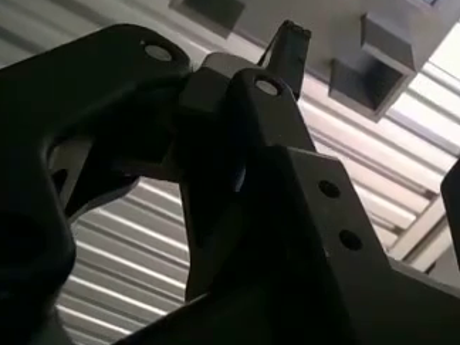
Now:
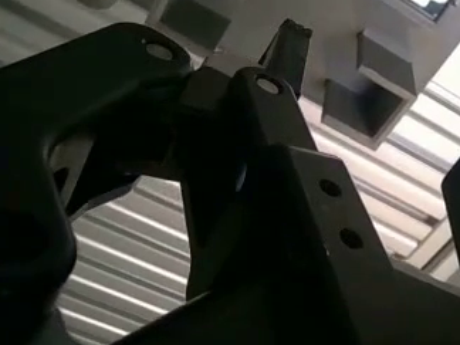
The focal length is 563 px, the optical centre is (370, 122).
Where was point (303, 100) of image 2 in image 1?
[309, 83]
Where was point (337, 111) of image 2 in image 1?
[342, 86]
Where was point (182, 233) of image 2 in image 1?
hidden
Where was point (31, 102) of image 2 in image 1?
on the gripper
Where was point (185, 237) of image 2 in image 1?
hidden
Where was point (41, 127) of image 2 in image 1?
on the gripper
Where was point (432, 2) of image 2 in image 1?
out of view
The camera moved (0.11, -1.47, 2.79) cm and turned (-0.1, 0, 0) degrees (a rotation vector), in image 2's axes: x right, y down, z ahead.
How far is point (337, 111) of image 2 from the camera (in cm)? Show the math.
Same point in image 1: (342, 86)
Lens distortion: small
Without the rotation = (342, 86) rotated by (0.1, 0, 0) degrees = (342, 85)
Disparity in y = 85 - 111 = -26 px
Pixels from centre = 85 - 122 = -37 px
Depth = (focal length · move down - pixels from centre · move ahead) / disparity = (563 · (-1.47) - (-37) · 2.79) / (-26) = (-827.61 - (-103.23)) / (-26) = -724.38 / (-26) = 27.9 cm
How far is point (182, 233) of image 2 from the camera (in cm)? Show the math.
Same point in image 1: hidden, so can't triangulate
Estimated depth ≈ 37.8 cm
